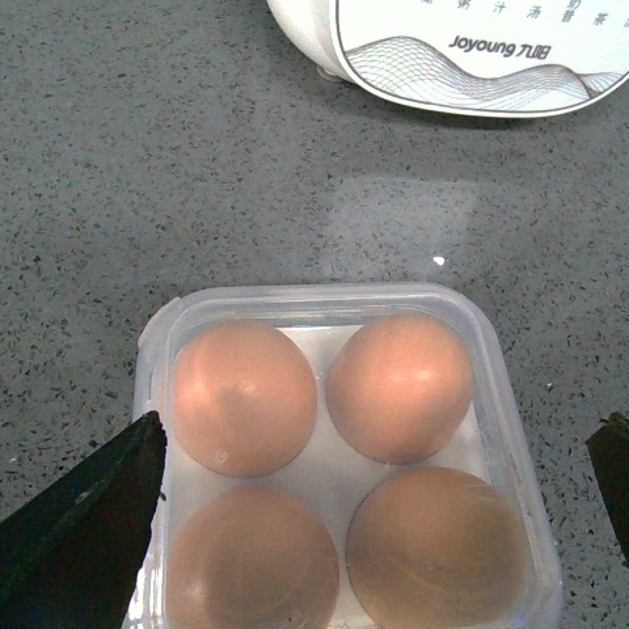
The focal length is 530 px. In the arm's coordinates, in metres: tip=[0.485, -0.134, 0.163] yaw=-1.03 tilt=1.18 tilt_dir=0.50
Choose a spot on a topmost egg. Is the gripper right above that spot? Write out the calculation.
Topmost egg: pixel (400, 389)
Going straight down, the gripper lands at: (339, 520)
Gap right in the picture ~ 0.012 m
Gap up in the picture ~ 0.026 m
Picture right, in the arm's axes = (cos(yaw), sin(yaw)) = (cos(-1.03), sin(-1.03)) = (0.515, -0.857)
Picture up, in the arm's axes = (-sin(yaw), cos(yaw)) = (0.857, 0.515)
Move = gap right * picture right + gap up * picture up = 0.012 * (0.515, -0.857) + 0.026 * (0.857, 0.515) = (0.028, 0.003) m
Goal = tip + move = (0.485, -0.134) + (0.028, 0.003) = (0.513, -0.131) m
Length of the move = sqrt(0.028**2 + 0.003**2) = 0.028 m
Lined up (within 0.02 m)? 0.028 >= 0.02, so no
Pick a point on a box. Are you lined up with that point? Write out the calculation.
Box: pixel (329, 475)
Going straight down, the gripper lands at: (339, 520)
Gap right in the picture ~ -0.003 m
Gap up in the picture ~ 0.012 m
Picture right, in the arm's axes = (cos(yaw), sin(yaw)) = (cos(-1.03), sin(-1.03)) = (0.515, -0.857)
Picture up, in the arm's axes = (-sin(yaw), cos(yaw)) = (0.857, 0.515)
Move = gap right * picture right + gap up * picture up = -0.003 * (0.515, -0.857) + 0.012 * (0.857, 0.515) = (0.009, 0.009) m
Goal = tip + move = (0.485, -0.134) + (0.009, 0.009) = (0.494, -0.125) m
Length of the move = sqrt(0.009**2 + 0.009**2) = 0.013 m
Lined up (within 0.02 m)? 0.013 < 0.02, so yes
